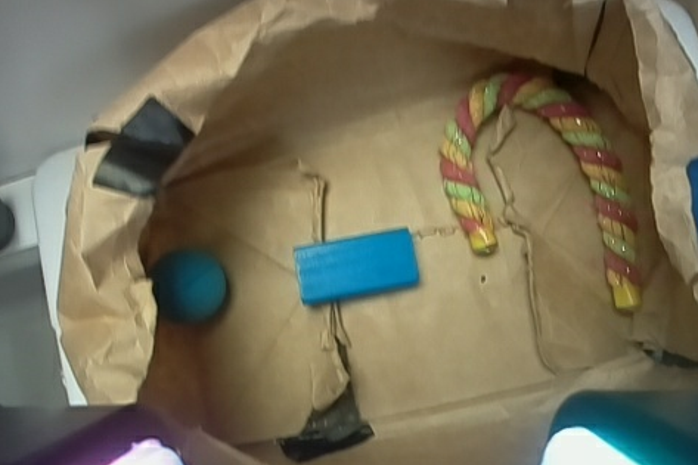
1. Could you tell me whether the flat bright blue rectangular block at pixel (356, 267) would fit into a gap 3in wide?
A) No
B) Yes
B) Yes
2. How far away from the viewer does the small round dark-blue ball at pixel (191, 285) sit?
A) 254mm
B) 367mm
A) 254mm
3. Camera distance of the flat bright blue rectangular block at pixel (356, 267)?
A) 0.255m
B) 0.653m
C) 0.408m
A) 0.255m
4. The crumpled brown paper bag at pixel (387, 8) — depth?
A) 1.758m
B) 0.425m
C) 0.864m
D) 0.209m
D) 0.209m
